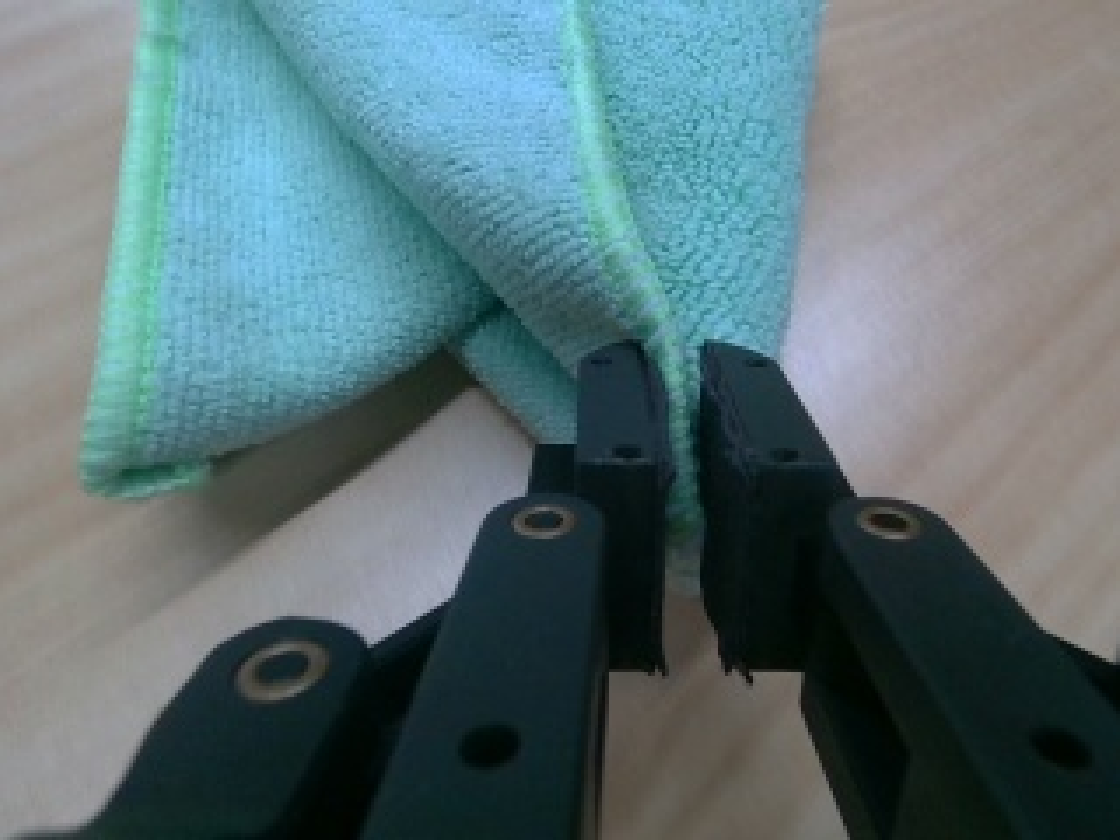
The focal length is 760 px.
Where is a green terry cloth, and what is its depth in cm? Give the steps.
Location: (484, 180)
Opposite edges: (118, 225), (789, 270)
Size in pixels = √((789 − 118)² + (270 − 225)²) = 673 px
True size ≈ 10.8 cm
Depth = focal length × true size ÷ size in pixels = 760 × 10.8 ÷ 673 = 12.2 cm
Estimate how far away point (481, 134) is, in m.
0.115
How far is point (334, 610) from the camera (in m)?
0.126
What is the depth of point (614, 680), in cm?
12.4
